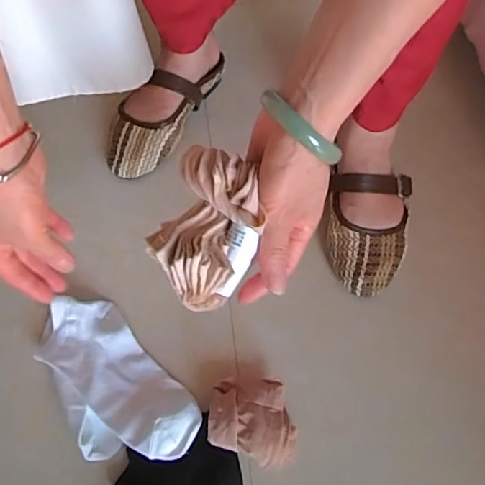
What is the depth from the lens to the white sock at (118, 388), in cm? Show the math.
Edge pixels: (49, 305), (181, 457)
Actual size across the line of sight ≈ 19.8 cm
Size in the image = √((181 − 49)² + (457 − 305)²) = 201 px
Focal length ≈ 500 px
Distance = focal length × actual size ÷ size in the image = 500 × 19.8 ÷ 201 = 49.3 cm
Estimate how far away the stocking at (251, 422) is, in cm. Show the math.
Edge pixels: (262, 378), (262, 467)
Actual size across the line of sight ≈ 8.4 cm
Size in the image = 467 − 378 = 89 px
Distance = focal length × actual size ÷ size in the image = 500 × 8.4 ÷ 89 = 47.2 cm
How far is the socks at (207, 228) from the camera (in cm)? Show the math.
Edge pixels: (245, 161), (182, 304)
Actual size across the line of sight ≈ 10.9 cm
Size in the image = √((245 − 182)² + (304 − 161)²) = 156 px
Distance = focal length × actual size ÷ size in the image = 500 × 10.9 ÷ 156 = 34.9 cm
